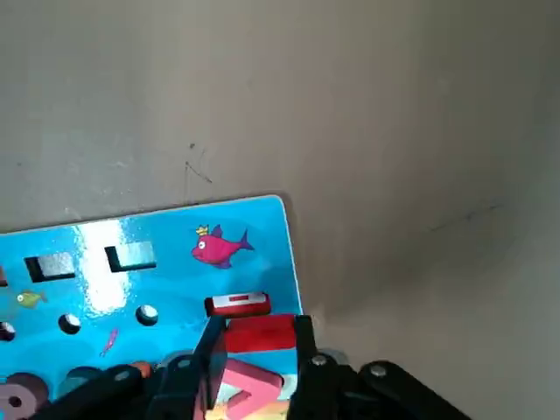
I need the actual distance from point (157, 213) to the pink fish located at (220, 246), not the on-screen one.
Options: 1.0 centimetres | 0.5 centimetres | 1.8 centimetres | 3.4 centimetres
3.4 centimetres

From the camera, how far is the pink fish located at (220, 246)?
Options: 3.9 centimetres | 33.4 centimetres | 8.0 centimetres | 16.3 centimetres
16.3 centimetres

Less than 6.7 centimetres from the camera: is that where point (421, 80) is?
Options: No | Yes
No

